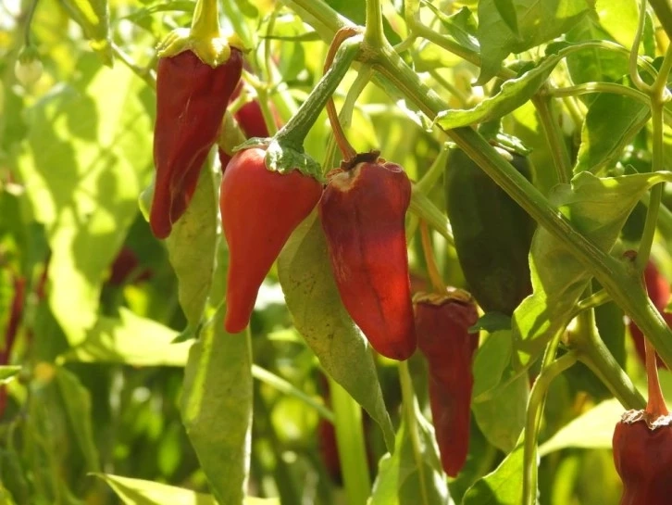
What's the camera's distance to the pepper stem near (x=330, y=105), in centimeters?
55cm
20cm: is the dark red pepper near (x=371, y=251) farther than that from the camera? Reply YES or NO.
YES
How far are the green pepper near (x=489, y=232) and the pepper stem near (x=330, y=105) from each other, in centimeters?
7cm
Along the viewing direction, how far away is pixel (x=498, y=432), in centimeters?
67cm
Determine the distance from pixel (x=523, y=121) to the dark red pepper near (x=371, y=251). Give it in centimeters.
14cm
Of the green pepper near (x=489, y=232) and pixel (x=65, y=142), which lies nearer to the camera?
the green pepper near (x=489, y=232)
